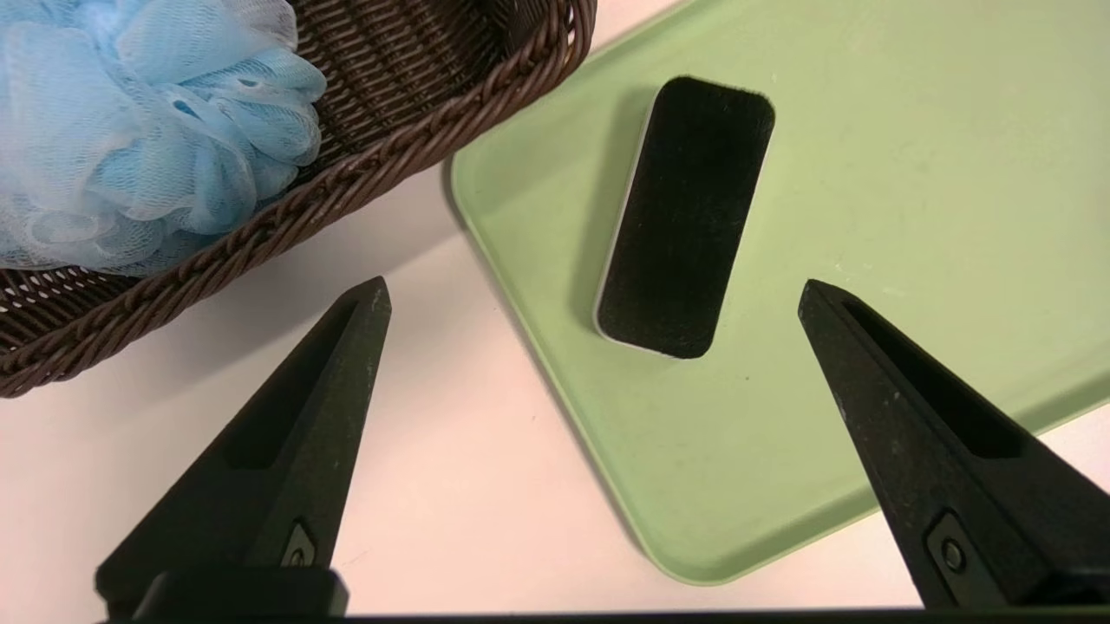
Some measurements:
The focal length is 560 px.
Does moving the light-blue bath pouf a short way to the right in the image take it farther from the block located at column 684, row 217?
no
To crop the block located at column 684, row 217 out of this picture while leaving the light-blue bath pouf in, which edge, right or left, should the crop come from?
right
